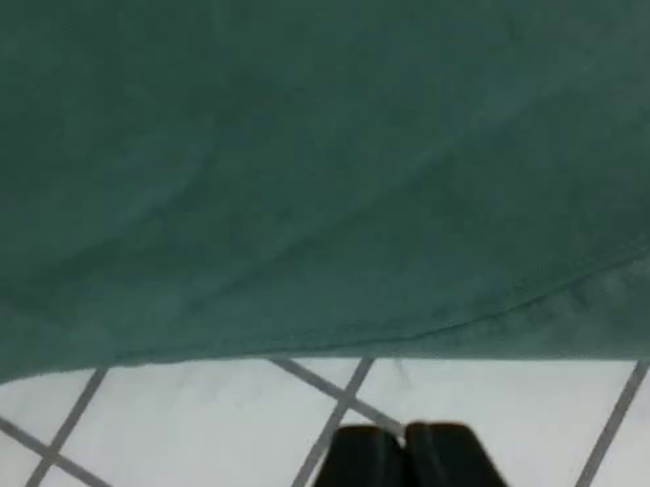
### What is the distance between the camera and the point at x=20, y=113 (inches)? Tell me briefly.
10.2 inches or so.

### Camera-to-point at x=131, y=229 range (inches)? Tell me briefly.
Depth: 9.7 inches.

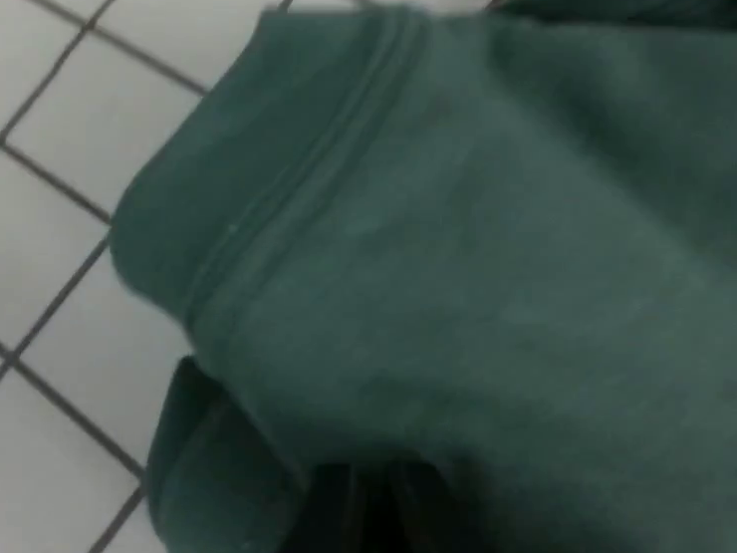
### What is the distance between the camera and the point at x=547, y=341 (inches)? Tell me briefly.
5.0 inches or so.

### Camera-to-point at x=687, y=142 range (inches)? Tell me briefly.
Depth: 5.9 inches.

